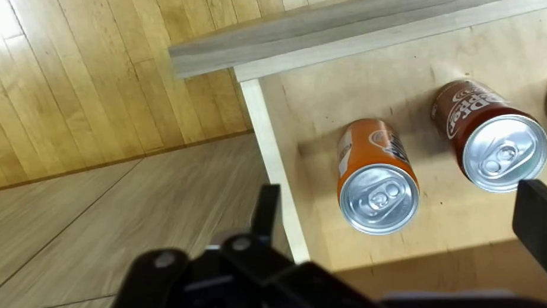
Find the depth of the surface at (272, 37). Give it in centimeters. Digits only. 25.8
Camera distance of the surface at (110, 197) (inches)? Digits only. 35.0
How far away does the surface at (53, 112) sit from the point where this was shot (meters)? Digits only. 1.216
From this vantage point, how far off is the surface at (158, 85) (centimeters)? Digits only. 113.8
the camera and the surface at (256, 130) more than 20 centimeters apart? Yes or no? Yes
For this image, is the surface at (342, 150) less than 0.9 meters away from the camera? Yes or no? Yes
